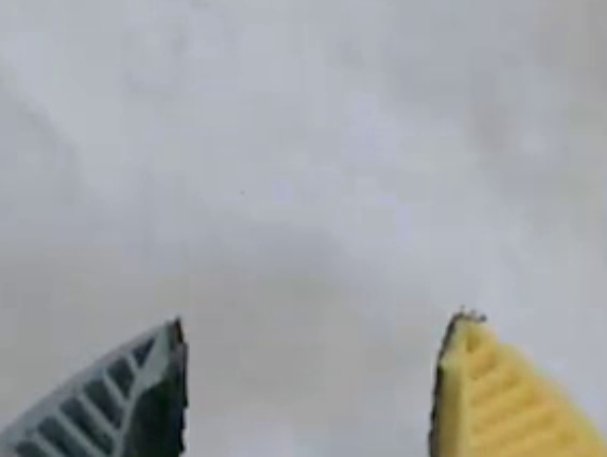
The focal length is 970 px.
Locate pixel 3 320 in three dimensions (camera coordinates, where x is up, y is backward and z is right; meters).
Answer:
(-0.016, -0.163, -0.051)

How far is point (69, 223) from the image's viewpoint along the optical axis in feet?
0.527

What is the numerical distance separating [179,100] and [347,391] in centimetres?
5.4

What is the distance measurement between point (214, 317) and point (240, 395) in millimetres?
13

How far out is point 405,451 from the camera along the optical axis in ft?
0.510

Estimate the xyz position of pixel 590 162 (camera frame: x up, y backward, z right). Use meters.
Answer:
(0.010, -0.148, 0.043)

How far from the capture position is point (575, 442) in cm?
10.6

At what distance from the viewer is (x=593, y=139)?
5.81 inches

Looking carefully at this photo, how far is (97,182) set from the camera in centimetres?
15.9

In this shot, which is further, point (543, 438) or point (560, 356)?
point (560, 356)

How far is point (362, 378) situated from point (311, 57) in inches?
2.03

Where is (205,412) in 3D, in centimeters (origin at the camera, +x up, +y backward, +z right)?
(-3.0, -16.0, -1.6)

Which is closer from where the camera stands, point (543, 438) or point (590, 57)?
point (543, 438)

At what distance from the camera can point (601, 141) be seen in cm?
14.7

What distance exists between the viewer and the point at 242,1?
0.154m

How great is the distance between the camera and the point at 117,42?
0.157 m

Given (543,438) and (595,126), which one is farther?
(595,126)

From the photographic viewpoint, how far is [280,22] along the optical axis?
0.153 m

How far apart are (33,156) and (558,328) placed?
0.089 meters
